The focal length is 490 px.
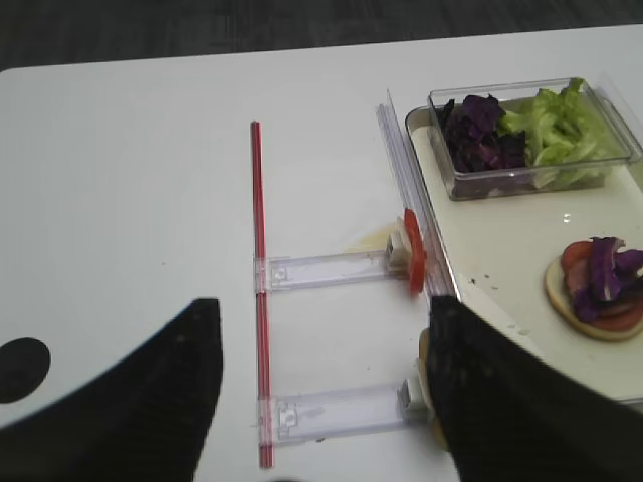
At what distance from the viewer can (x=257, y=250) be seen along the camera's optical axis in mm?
516

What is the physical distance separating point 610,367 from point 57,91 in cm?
72.3

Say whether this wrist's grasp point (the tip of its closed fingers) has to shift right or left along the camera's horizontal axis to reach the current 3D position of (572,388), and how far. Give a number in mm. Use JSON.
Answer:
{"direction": "right", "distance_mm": 37}

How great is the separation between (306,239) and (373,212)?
8.1 centimetres

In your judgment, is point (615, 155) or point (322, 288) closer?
point (322, 288)

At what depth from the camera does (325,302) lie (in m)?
0.479

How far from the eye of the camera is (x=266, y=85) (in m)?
0.672

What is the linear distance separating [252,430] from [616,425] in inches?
15.39

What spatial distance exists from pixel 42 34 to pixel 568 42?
1.765 meters

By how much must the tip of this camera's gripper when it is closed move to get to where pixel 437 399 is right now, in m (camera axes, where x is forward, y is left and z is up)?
(-0.009, -0.025, -0.013)

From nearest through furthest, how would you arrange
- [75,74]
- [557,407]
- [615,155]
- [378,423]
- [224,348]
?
[557,407], [378,423], [224,348], [615,155], [75,74]

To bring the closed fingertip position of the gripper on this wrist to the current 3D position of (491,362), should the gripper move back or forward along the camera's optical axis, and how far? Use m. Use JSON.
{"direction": "back", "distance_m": 0.036}

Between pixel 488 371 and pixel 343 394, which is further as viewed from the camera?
pixel 343 394

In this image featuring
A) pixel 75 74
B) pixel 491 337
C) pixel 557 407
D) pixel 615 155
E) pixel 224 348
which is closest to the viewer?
pixel 557 407

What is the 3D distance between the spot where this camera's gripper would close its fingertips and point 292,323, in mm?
355

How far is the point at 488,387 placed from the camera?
8.4 centimetres

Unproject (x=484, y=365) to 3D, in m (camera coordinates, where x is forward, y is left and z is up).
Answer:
(0.086, -0.028, -0.025)

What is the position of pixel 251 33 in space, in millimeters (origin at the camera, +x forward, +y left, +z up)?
(1741, 249, 650)

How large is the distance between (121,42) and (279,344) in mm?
1608

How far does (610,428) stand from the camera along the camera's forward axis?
0.063m

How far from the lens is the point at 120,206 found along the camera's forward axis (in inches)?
21.89

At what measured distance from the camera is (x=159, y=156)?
60.1 cm

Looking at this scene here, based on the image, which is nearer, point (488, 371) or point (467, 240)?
point (488, 371)

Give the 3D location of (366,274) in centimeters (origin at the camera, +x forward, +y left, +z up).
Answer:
(49.6, -4.4, -5.7)

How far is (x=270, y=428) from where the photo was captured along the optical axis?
41.2cm

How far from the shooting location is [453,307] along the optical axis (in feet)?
0.353

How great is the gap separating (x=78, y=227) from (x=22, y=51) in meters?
1.522
